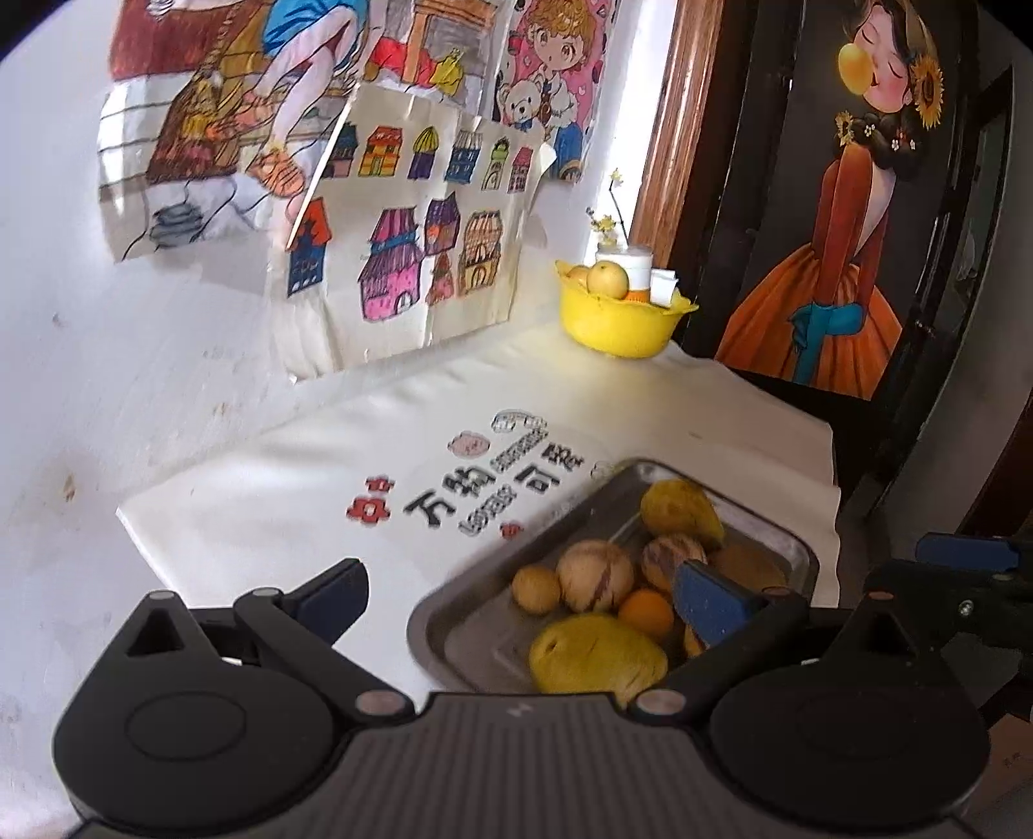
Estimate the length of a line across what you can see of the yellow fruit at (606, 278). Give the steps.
Actual span ~ 5.6 cm
Edges: (587, 273), (629, 284)
Span in the image = sqrt((629 - 587)**2 + (284 - 273)**2) = 43 px
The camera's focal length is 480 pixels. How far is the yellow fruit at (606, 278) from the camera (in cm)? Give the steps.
Distance = focal length * actual span / span in the image = 480 * 5.6 / 43 = 62.5 cm
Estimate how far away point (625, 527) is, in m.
0.37
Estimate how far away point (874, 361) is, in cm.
105.0
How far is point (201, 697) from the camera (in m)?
0.05
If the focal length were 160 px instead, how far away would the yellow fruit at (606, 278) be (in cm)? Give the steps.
Distance = focal length * actual span / span in the image = 160 * 5.6 / 43 = 20.8 cm
